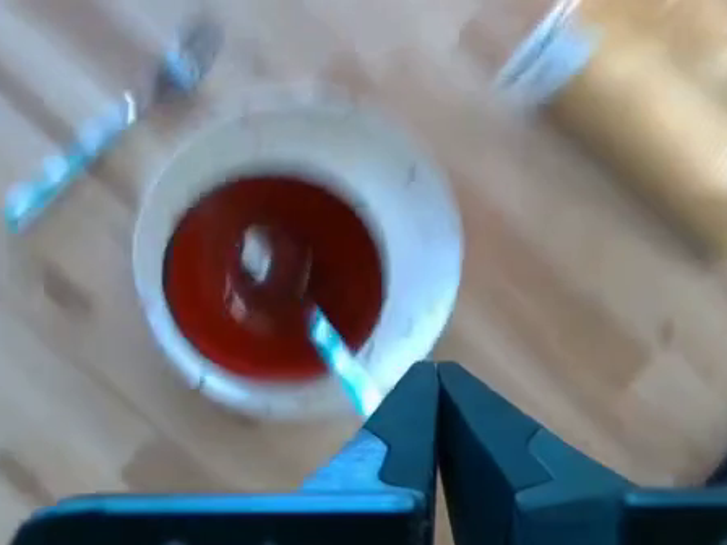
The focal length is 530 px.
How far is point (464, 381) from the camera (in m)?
0.093
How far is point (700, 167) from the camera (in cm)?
32.6
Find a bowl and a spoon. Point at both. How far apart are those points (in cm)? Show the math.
Bowl: pixel (314, 138), depth ≈ 33.7 cm
Spoon: pixel (184, 65), depth ≈ 33.1 cm
Offset across the image ≈ 9.3 cm
Depth offset = 33.7 − 33.1 = 0.6 cm
Total distance = √(offset across the image² + depth offset²) = √(9.3² + 0.6²) = 9.3 cm
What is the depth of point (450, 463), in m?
0.088
